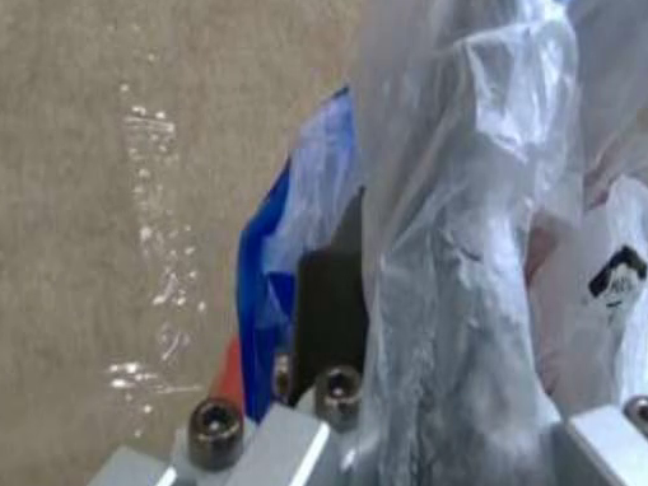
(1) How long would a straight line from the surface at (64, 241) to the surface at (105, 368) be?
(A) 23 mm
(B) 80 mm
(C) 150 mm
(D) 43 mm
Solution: (B) 80 mm
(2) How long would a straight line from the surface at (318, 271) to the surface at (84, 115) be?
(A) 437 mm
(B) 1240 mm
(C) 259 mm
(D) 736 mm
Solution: (A) 437 mm
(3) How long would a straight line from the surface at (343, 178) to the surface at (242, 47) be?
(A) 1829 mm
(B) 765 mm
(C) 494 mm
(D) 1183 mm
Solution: (C) 494 mm
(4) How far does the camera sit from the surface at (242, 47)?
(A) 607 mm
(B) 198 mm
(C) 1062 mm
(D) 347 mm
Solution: (A) 607 mm
